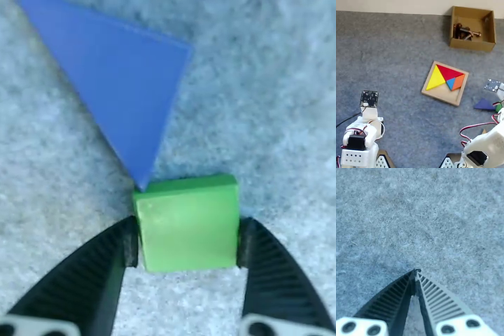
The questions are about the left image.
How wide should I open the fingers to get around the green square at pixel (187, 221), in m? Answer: 0.033 meters
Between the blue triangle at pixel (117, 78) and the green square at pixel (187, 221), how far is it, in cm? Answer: 5.1 centimeters
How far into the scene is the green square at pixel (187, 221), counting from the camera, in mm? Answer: 106 millimeters
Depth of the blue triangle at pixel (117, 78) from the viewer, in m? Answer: 0.090 meters
